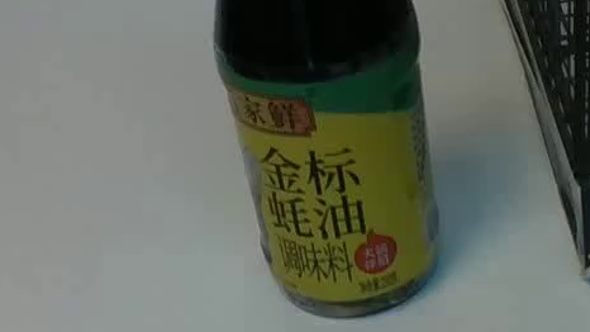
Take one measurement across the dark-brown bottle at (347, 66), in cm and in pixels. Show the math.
Real size: about 5.4 cm
Edges: (222, 79), (419, 60)
Apparent size = sqrt((419 - 222)^2 + (79 - 60)^2) = 198 px
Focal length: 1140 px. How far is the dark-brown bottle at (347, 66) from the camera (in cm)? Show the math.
Distance = focal length * real size / apparent size = 1140 * 5.4 / 198 = 31.1 cm
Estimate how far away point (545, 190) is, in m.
0.396
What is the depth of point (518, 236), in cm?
37.8
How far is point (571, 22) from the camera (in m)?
0.307
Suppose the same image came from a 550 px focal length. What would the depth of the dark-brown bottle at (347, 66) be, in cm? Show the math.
Distance = focal length * real size / apparent size = 550 * 5.4 / 198 = 15.0 cm
